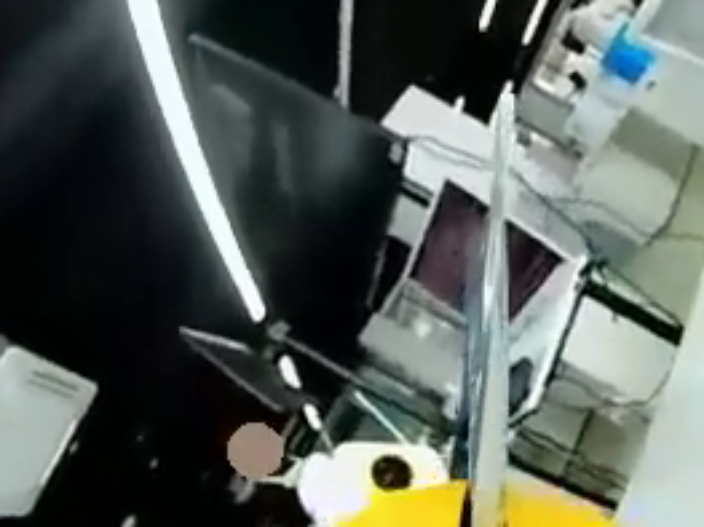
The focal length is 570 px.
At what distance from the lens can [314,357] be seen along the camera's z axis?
1696 millimetres

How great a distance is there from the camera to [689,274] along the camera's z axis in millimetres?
2575

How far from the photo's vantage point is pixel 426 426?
5.175ft

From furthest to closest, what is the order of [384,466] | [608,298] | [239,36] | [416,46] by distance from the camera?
[416,46]
[239,36]
[608,298]
[384,466]

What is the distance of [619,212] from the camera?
3.494 m

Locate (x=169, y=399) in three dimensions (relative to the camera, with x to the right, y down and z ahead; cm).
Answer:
(-145.5, 106.0, 420.2)

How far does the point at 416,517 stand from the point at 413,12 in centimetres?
477.3

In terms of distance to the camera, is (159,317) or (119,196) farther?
(159,317)

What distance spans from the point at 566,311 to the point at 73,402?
2.796 m

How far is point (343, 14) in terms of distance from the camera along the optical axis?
3.594m

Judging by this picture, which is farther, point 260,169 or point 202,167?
point 202,167

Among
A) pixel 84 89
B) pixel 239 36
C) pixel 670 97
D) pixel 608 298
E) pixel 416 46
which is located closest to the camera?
pixel 608 298

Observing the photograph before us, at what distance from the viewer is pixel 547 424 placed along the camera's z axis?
274.5cm

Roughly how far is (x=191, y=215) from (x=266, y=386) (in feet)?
6.953

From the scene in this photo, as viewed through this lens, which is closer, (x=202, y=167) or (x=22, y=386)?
(x=22, y=386)

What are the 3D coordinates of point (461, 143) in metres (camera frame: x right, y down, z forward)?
(0.972, -1.082, 4.934)

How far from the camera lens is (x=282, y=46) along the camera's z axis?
334.4cm

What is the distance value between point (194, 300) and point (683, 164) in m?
3.545

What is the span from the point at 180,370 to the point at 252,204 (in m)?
3.342

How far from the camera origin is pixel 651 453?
0.512 m

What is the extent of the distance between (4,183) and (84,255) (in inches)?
28.50

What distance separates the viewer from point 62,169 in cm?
236.5

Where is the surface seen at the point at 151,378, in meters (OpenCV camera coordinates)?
(-1.472, 0.826, 3.862)
